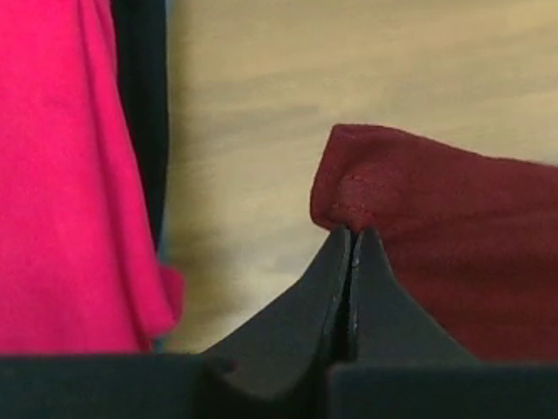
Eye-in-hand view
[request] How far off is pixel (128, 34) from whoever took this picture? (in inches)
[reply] 10.8
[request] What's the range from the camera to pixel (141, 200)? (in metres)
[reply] 0.244
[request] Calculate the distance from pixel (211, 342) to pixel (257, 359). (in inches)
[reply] 9.1
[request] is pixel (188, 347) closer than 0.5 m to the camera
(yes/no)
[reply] yes
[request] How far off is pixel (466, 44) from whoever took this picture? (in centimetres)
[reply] 30.0
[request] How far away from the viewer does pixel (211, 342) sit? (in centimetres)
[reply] 30.5
